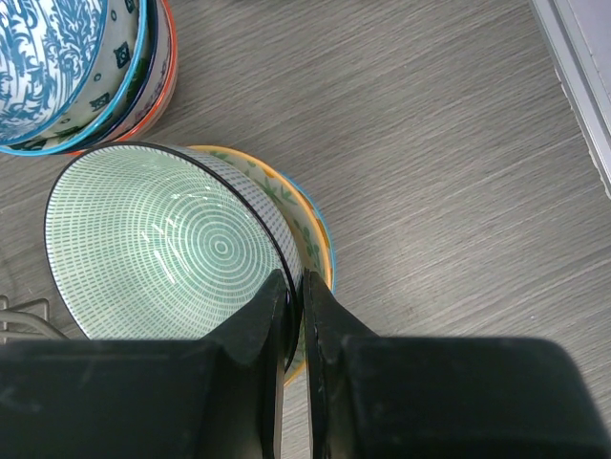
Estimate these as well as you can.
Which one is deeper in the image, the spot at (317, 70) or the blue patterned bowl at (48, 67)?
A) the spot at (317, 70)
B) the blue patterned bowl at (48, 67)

A)

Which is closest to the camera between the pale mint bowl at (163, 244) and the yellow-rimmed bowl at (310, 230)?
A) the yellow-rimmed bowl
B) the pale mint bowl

A)

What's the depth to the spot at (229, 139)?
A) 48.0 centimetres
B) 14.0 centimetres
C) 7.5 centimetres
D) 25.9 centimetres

D)

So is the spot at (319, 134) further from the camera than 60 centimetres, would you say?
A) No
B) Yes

A)

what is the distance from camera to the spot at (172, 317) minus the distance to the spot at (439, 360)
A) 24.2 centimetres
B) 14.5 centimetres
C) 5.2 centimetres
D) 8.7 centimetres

B)

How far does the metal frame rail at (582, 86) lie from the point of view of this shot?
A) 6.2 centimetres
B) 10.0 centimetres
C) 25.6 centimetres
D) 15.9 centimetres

C)

